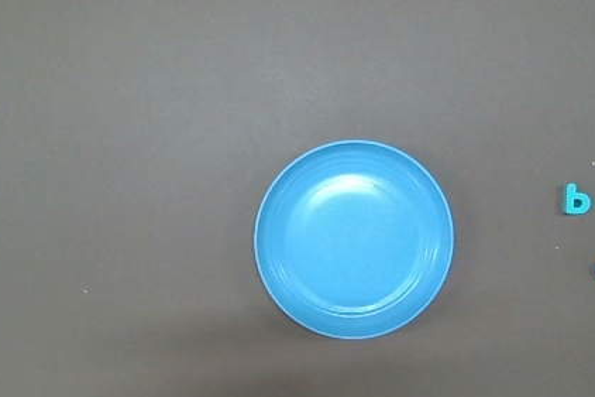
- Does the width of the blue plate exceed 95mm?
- yes
